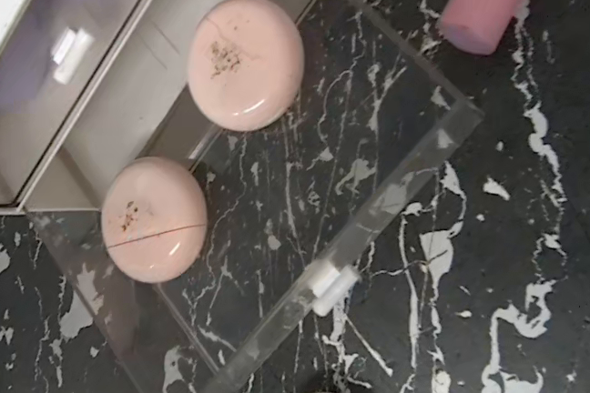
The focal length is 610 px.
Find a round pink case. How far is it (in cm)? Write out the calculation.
Location: (246, 53)
Opposite edges: (188, 63), (303, 63)
Apparent size = 303 − 188 = 115 px
Real size ≈ 4.7 cm
Depth = focal length × real size ÷ apparent size = 610 × 4.7 ÷ 115 = 24.9 cm
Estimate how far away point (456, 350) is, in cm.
26.1
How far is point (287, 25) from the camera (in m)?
0.232
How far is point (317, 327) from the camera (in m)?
0.293
